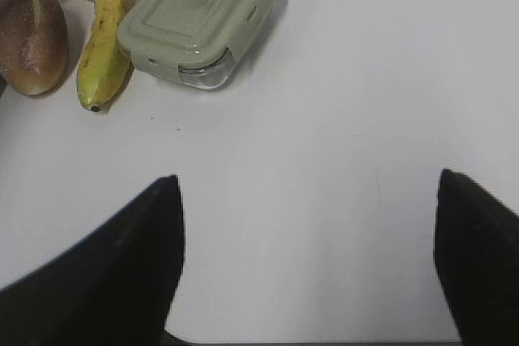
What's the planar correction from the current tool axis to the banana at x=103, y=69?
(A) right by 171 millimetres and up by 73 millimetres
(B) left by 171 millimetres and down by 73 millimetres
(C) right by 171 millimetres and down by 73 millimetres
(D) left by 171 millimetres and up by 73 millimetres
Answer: B
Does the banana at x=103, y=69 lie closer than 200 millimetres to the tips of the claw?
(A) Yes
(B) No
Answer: B
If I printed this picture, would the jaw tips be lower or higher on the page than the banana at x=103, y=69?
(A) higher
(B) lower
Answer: B
